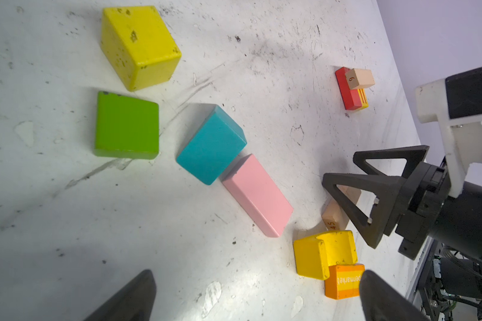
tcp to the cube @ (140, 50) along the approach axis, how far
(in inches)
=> 2.5
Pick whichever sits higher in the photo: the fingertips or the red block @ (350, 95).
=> the red block @ (350, 95)
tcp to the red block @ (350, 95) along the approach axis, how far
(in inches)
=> 10.2
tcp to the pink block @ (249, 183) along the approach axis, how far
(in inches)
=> 2.8
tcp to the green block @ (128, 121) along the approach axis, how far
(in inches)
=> 2.0
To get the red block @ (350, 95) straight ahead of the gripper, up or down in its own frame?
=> up
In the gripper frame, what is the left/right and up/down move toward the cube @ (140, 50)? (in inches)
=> 2.4 left, 3.6 up
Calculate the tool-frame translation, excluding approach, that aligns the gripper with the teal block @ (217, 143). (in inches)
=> 1.1 left, 1.5 up
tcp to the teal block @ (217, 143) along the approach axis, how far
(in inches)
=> 2.7
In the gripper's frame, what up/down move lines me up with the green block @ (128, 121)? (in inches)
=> 2.3 up
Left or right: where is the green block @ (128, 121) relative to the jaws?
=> left
